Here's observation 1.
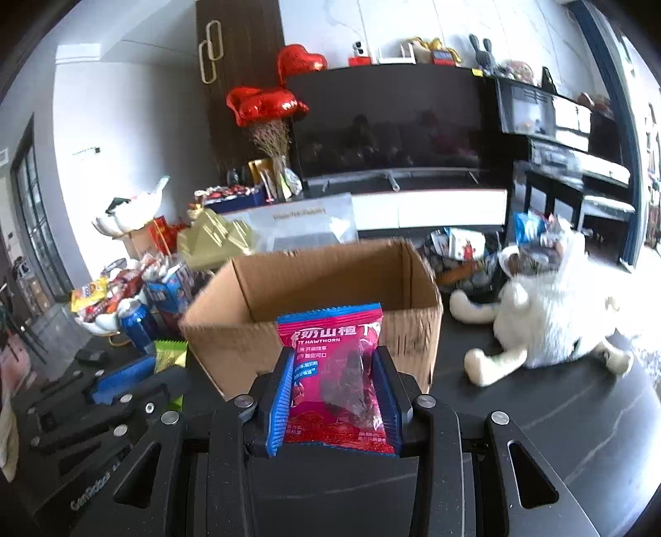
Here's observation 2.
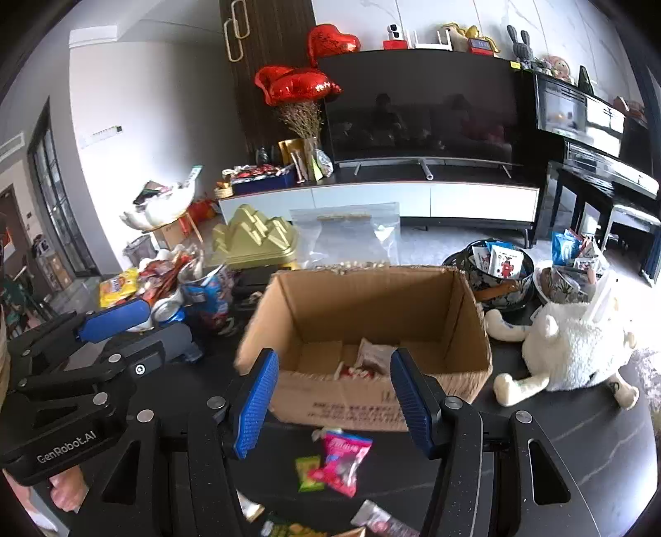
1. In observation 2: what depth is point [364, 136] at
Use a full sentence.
The camera is separated from point [364, 136] by 134.1 cm.
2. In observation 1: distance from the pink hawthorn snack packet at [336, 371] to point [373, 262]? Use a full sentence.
Between the pink hawthorn snack packet at [336, 371] and point [373, 262], the distance is 22.3 cm.
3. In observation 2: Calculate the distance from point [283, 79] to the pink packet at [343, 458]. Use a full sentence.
The actual distance between point [283, 79] and the pink packet at [343, 458] is close to 149.4 cm.
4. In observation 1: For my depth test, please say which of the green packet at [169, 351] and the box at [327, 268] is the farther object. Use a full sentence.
Out of the green packet at [169, 351] and the box at [327, 268], the one further from the camera is the box.
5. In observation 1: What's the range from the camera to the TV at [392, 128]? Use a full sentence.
From where the picture was taken, the TV at [392, 128] is about 130.1 cm away.
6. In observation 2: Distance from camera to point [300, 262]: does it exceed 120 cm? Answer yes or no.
no
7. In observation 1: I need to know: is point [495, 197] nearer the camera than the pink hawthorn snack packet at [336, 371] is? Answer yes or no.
no
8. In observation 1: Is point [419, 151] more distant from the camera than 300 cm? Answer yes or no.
no
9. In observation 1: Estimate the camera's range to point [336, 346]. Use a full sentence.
The range from the camera to point [336, 346] is 11.7 cm.
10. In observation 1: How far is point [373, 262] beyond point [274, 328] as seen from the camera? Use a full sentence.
Seen from the camera, point [373, 262] lies further off than point [274, 328] by about 12.6 cm.
